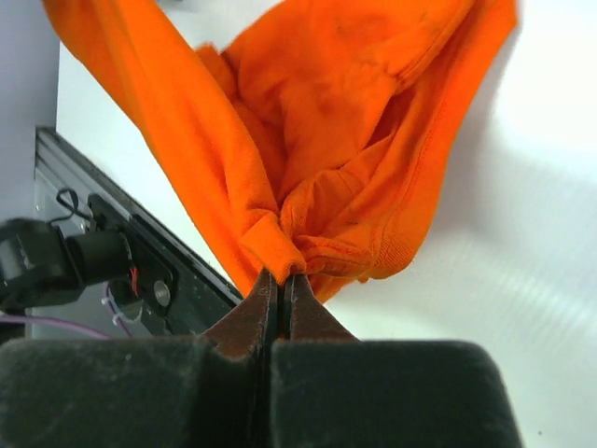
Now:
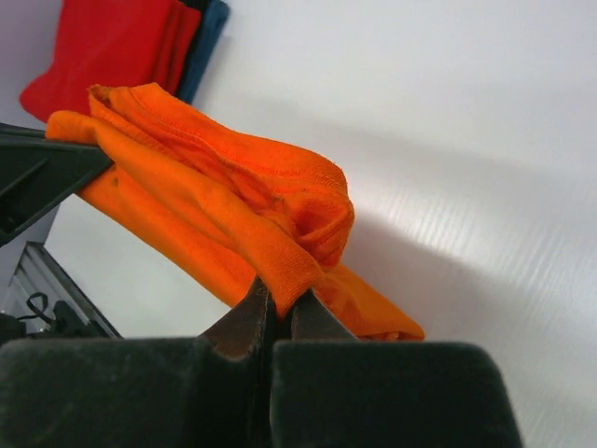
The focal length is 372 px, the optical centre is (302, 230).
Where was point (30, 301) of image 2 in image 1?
[60, 196]
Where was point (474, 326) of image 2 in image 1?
out of view
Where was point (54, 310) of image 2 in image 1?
[89, 205]
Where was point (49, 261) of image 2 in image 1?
[68, 149]
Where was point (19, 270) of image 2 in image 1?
[39, 161]
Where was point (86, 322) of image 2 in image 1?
[127, 217]
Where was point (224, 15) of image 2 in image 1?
out of view
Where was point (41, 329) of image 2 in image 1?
[81, 226]
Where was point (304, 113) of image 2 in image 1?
out of view
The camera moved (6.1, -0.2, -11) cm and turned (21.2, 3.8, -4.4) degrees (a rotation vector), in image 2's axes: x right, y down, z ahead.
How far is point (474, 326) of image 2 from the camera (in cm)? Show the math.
Same point in image 1: out of view, so can't triangulate
Depth by eye: about 26.5 cm
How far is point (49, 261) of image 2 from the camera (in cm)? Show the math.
Same point in image 1: (68, 149)
Lens distortion: small
With the camera's turn undone = (68, 149) rotated by (-21.2, -3.8, 4.4) degrees = (39, 269)
Shift in x = 39 - 49 = -10 px
Pixels from centre = 39 - 302 = -263 px
Depth = (focal length * move right - pixels from centre * move ahead) / shift = (372 * 6.1 - (-263) * (-11)) / (-10) = (2269.2 - 2893) / (-10) = -623.8 / (-10) = 62.4 cm
